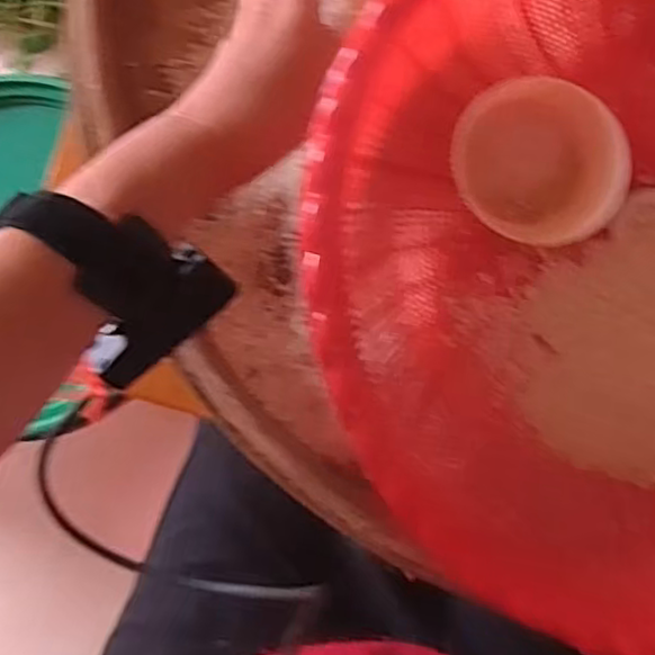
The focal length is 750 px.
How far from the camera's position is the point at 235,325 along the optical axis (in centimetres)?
44.7

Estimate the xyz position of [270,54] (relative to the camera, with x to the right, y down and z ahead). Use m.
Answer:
(-0.027, -0.127, 0.334)

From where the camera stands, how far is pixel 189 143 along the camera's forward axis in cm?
31.7

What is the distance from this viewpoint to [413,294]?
0.41 metres

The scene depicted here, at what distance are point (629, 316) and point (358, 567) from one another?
0.730 ft

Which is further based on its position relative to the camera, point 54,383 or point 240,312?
point 240,312

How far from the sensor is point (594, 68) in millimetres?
391

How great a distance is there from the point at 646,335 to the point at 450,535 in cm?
16.1

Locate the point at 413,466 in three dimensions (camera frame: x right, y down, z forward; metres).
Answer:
(0.038, 0.057, 0.340)

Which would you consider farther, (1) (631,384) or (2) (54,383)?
(1) (631,384)

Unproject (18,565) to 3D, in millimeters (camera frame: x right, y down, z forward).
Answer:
(-414, 308, 1140)

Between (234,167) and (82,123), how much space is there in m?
0.14

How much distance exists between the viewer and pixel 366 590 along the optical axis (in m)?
0.49

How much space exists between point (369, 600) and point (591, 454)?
0.16m

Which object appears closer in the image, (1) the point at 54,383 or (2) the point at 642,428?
(1) the point at 54,383

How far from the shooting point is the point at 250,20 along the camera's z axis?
0.35 m

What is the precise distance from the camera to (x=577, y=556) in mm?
377

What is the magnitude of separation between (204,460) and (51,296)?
24.7 centimetres

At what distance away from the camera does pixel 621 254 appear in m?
0.41

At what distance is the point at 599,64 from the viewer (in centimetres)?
38.9

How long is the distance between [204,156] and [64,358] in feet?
0.32
